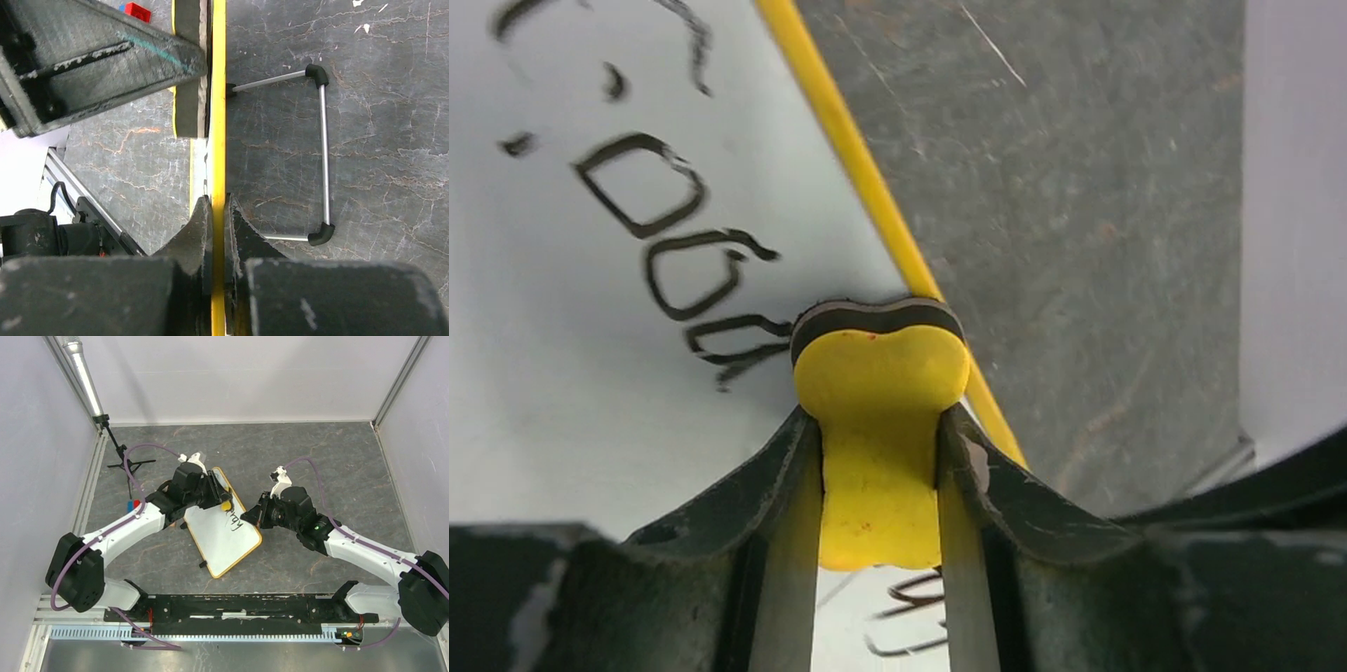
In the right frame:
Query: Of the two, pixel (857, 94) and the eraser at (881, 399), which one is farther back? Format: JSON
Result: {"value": "pixel (857, 94)"}
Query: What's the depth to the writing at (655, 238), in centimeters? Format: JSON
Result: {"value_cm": 12.6}
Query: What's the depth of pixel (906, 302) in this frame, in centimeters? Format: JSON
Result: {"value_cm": 13.2}
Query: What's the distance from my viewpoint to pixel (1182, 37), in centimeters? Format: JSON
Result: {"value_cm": 50.9}
